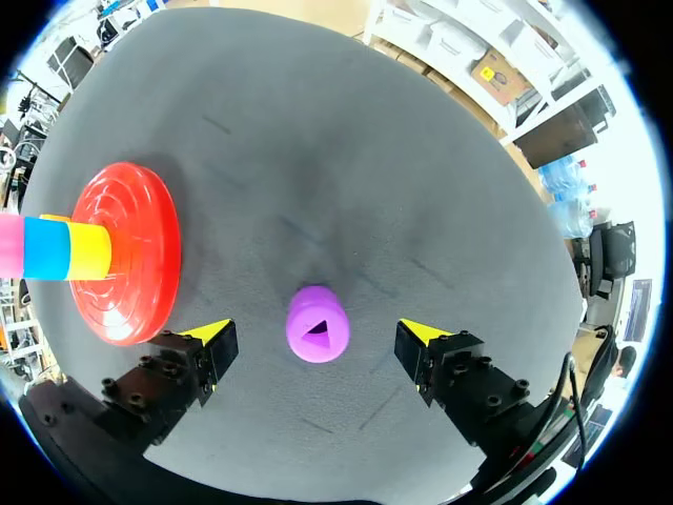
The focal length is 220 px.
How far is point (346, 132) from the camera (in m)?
0.16
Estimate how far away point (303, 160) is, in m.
0.16
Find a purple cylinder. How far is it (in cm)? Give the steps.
Location: (317, 326)
Edge pixels: (286, 324), (348, 324)
Size in pixels = 348 - 286 = 62 px
Actual size ≈ 3.0 cm
Depth = focal length * actual size / size in pixels = 220 * 3.0 / 62 = 10.6 cm
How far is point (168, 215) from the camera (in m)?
0.14
